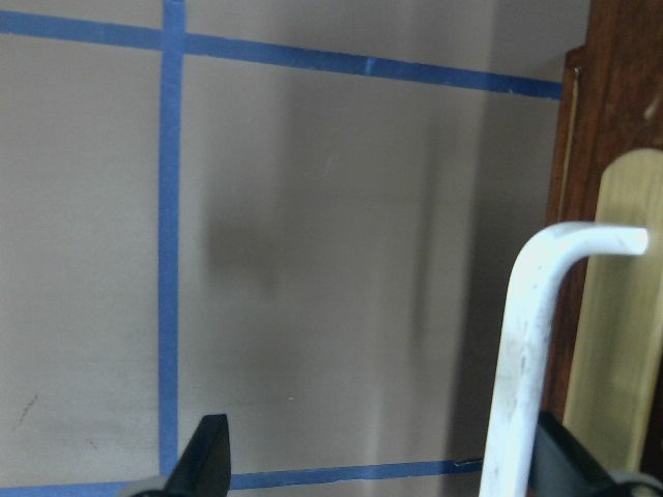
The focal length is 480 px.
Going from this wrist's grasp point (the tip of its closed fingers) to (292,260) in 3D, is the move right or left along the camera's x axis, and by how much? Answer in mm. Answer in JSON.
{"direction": "left", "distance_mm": 35}

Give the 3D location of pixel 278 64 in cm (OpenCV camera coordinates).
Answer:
(-2.9, -9.5, 24.6)

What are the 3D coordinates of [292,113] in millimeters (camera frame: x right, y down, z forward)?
(-22, -72, 252)

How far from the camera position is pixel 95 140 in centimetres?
23.4

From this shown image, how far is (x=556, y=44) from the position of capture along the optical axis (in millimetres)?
277

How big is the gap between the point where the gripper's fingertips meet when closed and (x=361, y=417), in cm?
13.8

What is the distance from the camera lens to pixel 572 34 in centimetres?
27.9

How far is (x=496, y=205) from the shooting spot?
0.286 m

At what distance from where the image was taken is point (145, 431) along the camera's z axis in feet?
0.866

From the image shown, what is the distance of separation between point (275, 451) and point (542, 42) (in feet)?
0.931

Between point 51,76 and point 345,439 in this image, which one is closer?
point 51,76

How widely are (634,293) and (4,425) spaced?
29.2cm

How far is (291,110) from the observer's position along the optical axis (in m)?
0.251

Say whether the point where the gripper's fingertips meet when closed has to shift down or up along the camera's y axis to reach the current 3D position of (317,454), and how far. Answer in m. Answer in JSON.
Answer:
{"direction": "down", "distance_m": 0.065}

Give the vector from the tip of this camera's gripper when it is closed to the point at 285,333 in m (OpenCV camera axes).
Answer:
(-0.040, -0.010, 0.111)

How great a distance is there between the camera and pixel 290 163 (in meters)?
0.256

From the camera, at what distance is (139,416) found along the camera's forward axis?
0.262 m

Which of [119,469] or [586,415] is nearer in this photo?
[586,415]

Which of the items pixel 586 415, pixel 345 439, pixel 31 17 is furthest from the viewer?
pixel 345 439

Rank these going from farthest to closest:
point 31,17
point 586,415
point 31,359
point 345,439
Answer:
point 345,439, point 31,359, point 31,17, point 586,415

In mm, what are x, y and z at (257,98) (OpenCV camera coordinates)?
(-39, -78, 247)

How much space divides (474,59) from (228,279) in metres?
0.183

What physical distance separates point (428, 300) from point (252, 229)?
0.369 ft

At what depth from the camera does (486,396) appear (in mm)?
308

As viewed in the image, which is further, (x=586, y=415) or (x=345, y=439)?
(x=345, y=439)

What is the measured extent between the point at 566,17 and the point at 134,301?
0.289 metres

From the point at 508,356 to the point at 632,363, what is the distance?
44mm
